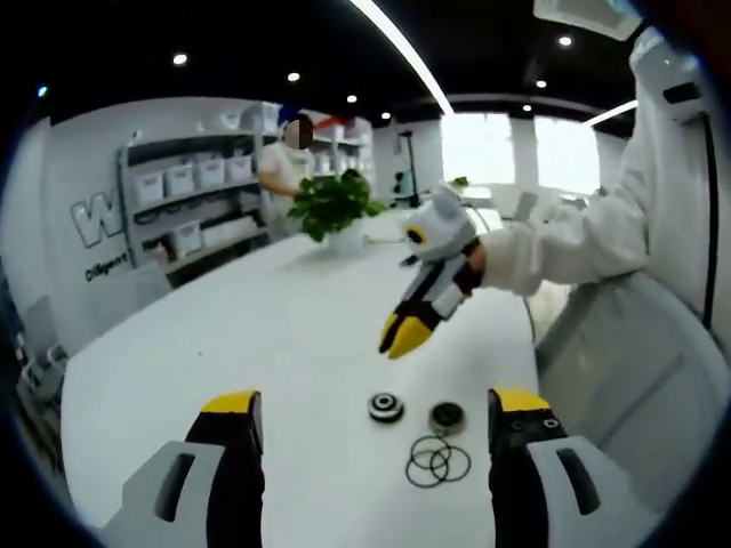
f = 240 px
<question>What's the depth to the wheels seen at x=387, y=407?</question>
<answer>The camera is 25.5 cm from the wheels seen at x=387, y=407.</answer>
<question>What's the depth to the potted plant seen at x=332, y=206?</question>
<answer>The camera is 79.5 cm from the potted plant seen at x=332, y=206.</answer>
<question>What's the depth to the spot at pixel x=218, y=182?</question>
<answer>The camera is 176.5 cm from the spot at pixel x=218, y=182.</answer>
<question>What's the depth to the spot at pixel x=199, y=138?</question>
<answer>The camera is 150.5 cm from the spot at pixel x=199, y=138.</answer>
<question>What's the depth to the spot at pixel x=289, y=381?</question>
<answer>The camera is 33.1 cm from the spot at pixel x=289, y=381.</answer>
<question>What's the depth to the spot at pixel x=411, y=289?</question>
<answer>The camera is 30.2 cm from the spot at pixel x=411, y=289.</answer>
